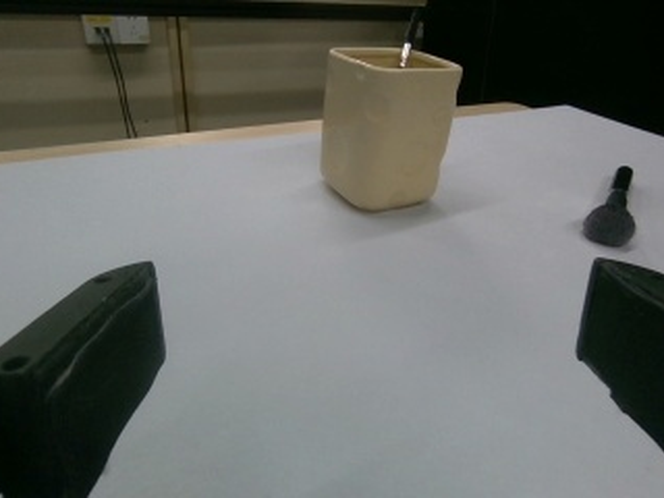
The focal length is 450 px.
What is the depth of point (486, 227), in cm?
35.1
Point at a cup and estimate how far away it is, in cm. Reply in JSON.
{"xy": [389, 108], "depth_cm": 30.3}
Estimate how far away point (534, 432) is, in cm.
19.4
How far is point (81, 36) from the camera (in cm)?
122.9
